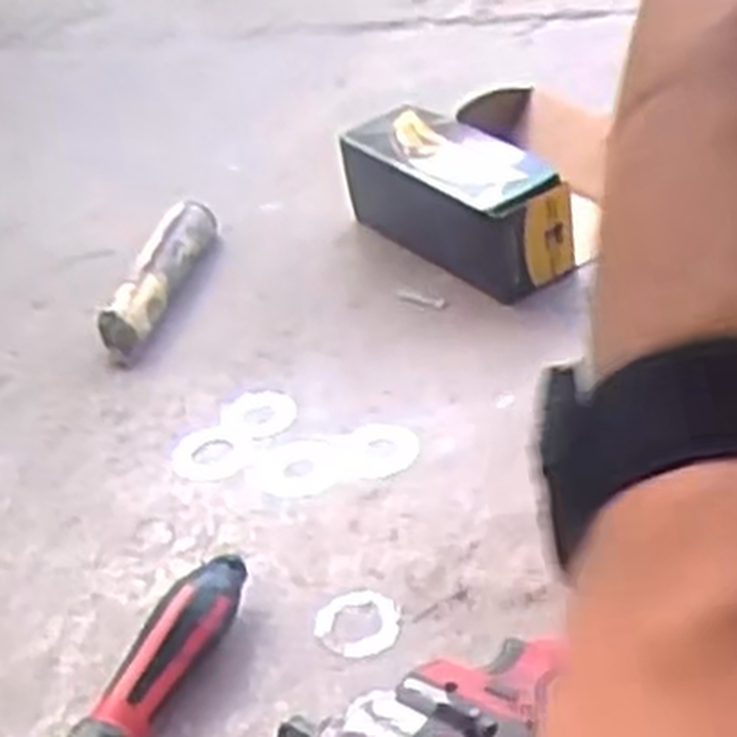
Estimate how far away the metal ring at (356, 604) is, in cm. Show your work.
Endpoints: (313, 627), (401, 627)
Actual size ≈ 4.1 cm
Size in pixels = 401 − 313 = 88 px
Focal length ≈ 1270 px
Distance from the camera = focal length × actual size / size in pixels = 1270 × 4.1 / 88 = 59.2 cm
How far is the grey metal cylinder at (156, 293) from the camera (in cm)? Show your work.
Endpoints: (206, 205), (107, 350)
Actual size ≈ 11.2 cm
Size in pixels = √((206 − 107)² + (350 − 205)²) = 176 px
Distance from the camera = focal length × actual size / size in pixels = 1270 × 11.2 / 176 = 80.8 cm
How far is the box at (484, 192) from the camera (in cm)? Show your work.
Endpoints: (345, 132), (583, 264)
Actual size ≈ 18.2 cm
Size in pixels = √((583 − 345)² + (264 − 132)²) = 272 px
Distance from the camera = focal length × actual size / size in pixels = 1270 × 18.2 / 272 = 85.0 cm
